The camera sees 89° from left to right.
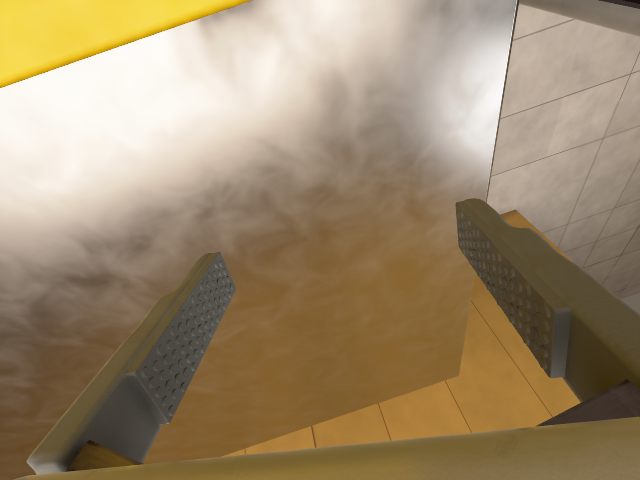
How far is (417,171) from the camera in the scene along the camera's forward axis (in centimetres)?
35.7

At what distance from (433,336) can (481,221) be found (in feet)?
1.92

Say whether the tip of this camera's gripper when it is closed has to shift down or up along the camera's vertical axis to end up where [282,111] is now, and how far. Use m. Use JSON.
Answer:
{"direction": "up", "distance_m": 0.116}

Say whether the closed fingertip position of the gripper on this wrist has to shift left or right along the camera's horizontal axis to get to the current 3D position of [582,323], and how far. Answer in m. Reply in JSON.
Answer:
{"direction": "right", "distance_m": 0.047}

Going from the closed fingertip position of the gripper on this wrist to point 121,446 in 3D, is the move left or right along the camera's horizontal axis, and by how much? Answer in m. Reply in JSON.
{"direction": "left", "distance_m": 0.058}

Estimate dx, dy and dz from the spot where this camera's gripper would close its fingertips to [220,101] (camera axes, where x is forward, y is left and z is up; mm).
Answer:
(118, 88, 117)

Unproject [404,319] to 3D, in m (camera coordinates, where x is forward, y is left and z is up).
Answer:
(0.568, -0.148, -0.139)

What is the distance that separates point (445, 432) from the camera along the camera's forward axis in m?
1.17

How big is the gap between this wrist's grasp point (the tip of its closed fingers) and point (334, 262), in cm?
28.2

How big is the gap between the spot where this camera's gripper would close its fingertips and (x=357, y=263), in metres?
0.30

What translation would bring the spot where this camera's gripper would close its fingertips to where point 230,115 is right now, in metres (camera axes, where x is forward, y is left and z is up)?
(0.127, 0.083, 0.110)

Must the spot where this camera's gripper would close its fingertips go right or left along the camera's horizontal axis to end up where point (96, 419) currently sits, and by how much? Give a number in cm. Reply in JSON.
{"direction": "left", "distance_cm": 6.1}

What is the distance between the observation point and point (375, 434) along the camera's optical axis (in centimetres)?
121.7

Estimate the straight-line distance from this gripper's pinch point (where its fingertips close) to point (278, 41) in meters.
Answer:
0.19

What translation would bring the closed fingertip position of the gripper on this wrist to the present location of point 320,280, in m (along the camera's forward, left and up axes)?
(0.299, 0.007, -0.051)

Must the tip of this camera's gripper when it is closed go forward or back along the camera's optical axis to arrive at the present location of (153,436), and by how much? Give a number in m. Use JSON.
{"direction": "back", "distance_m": 0.052}

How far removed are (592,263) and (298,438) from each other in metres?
2.46

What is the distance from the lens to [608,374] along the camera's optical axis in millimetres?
62

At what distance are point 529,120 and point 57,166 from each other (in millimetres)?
1679

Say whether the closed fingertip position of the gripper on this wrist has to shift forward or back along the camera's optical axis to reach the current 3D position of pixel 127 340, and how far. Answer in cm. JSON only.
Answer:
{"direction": "back", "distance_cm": 4.4}
